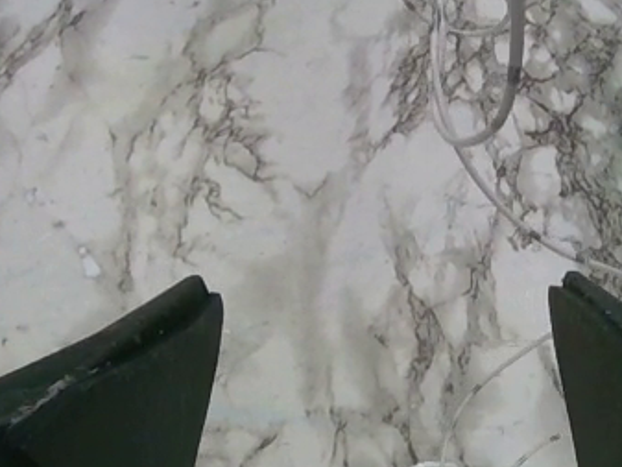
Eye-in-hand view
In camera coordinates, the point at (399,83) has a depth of 16 inches.
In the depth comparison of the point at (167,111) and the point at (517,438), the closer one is the point at (517,438).
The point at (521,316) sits 13 inches from the camera.
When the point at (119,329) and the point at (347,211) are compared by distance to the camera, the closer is the point at (119,329).
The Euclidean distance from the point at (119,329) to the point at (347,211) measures 10 inches.
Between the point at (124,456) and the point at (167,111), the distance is 12 inches.
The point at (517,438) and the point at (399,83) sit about 8 inches from each other.
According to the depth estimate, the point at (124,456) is 4 inches from the camera.
